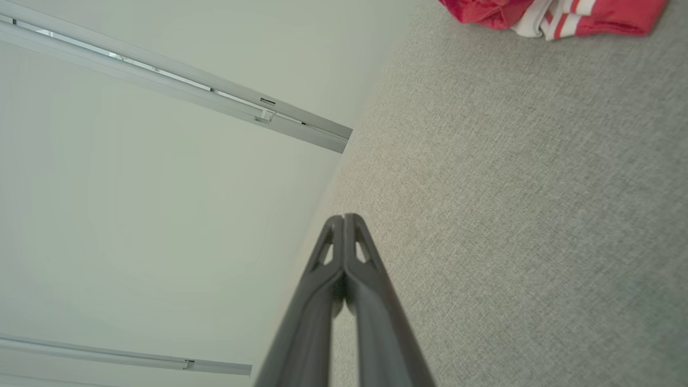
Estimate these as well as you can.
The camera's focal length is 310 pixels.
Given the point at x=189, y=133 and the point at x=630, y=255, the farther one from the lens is the point at x=189, y=133.
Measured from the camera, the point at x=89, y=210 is 0.795 m away.
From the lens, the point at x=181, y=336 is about 1.101 m away.
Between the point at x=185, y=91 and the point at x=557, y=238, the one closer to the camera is the point at x=557, y=238.
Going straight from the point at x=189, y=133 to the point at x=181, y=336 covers 0.791 m.
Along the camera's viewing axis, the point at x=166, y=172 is 0.780 m out.
